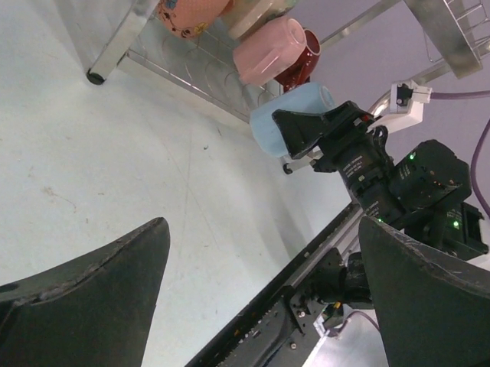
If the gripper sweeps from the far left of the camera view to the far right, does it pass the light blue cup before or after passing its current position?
After
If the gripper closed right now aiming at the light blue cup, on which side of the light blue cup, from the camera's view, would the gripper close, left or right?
Left
